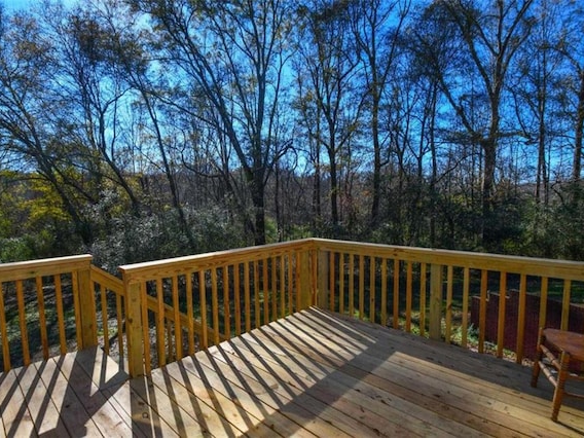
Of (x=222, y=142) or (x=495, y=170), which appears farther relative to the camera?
(x=222, y=142)

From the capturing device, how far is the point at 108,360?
2.55 m

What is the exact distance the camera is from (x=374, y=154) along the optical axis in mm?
8444

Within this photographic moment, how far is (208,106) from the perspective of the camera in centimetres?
941

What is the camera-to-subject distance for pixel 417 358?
2555 millimetres

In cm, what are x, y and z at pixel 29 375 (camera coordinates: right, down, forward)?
(-190, 113, 233)

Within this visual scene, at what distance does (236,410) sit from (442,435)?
114cm

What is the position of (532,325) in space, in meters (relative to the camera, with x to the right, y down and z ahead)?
(3.07, 1.36, 4.16)

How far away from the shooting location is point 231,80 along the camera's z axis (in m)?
9.29

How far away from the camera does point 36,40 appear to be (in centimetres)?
874

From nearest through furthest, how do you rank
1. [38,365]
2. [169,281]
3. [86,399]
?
1. [86,399]
2. [38,365]
3. [169,281]

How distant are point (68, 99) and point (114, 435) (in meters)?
10.6

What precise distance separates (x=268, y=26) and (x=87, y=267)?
830 cm

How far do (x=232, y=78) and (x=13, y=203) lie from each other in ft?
28.0

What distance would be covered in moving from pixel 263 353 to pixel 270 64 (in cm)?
852

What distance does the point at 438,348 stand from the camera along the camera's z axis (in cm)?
274

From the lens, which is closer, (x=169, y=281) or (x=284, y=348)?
(x=284, y=348)

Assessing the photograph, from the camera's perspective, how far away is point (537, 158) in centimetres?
771

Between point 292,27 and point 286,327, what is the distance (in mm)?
8377

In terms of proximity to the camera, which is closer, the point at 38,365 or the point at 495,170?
the point at 38,365

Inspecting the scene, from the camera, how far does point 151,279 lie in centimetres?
227

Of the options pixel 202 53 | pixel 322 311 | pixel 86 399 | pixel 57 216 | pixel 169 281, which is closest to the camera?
pixel 86 399

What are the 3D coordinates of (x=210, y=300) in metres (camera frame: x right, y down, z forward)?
(-1.86, 1.85, 7.34)
